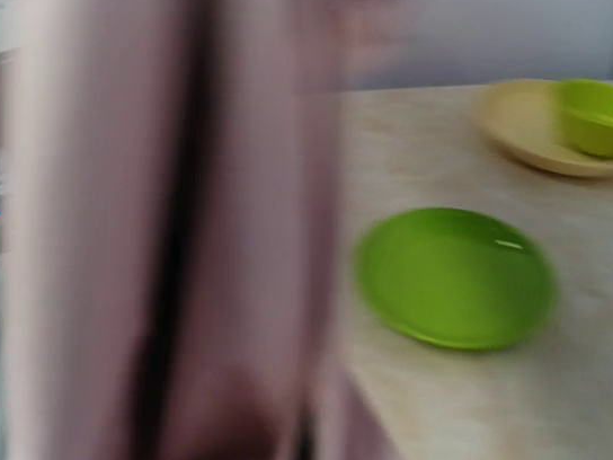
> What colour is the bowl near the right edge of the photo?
The bowl is a bright lime green.
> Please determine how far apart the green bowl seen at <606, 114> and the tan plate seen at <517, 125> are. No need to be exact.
104 mm.
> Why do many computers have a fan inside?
The fan moves air over the parts to keep them from overheating.
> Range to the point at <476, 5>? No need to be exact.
710 mm.
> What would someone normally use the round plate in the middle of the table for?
It is normally used for serving or holding food.
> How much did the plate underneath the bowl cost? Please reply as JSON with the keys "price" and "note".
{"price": null, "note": "The photo can't show what the plate cost, so I can't tell."}
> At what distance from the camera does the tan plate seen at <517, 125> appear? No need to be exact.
622 mm.
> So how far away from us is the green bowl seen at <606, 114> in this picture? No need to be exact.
600 mm.
